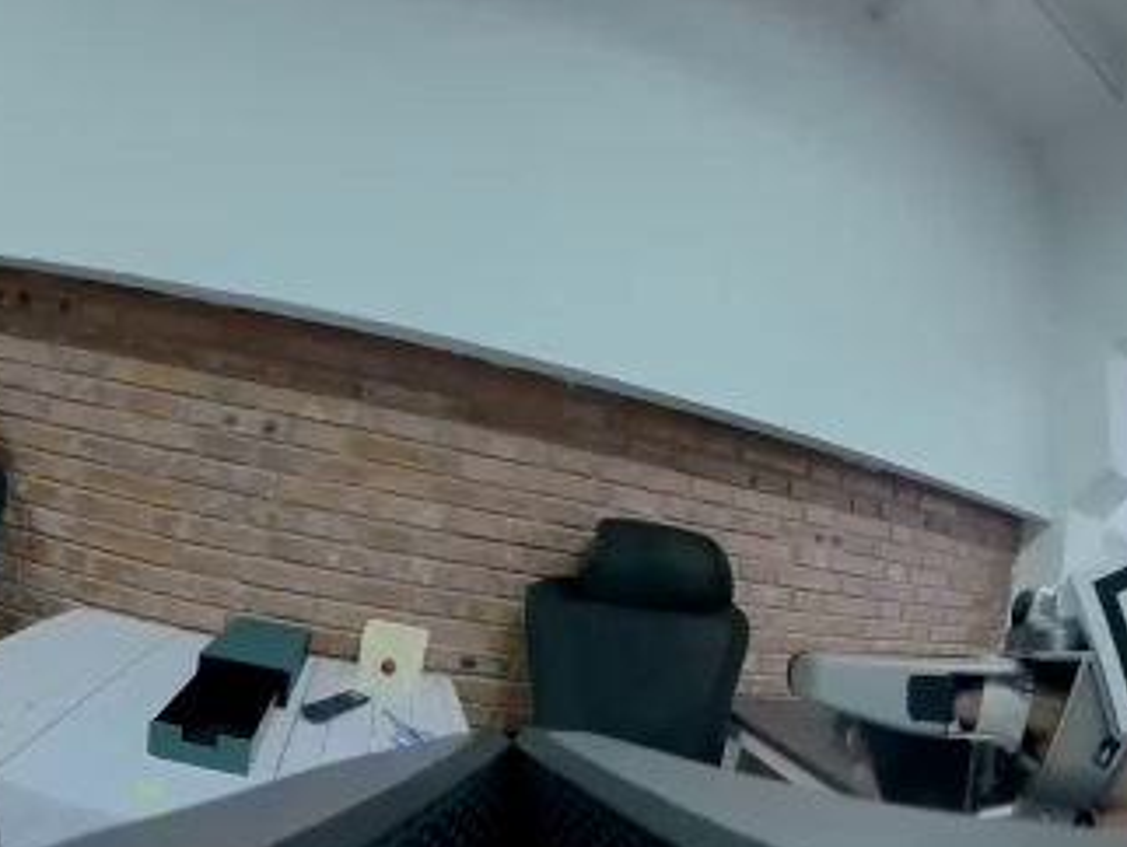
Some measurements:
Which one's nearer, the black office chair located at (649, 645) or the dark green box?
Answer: The closer one is the dark green box.
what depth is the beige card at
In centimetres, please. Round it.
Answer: Somewhere near 92 cm.
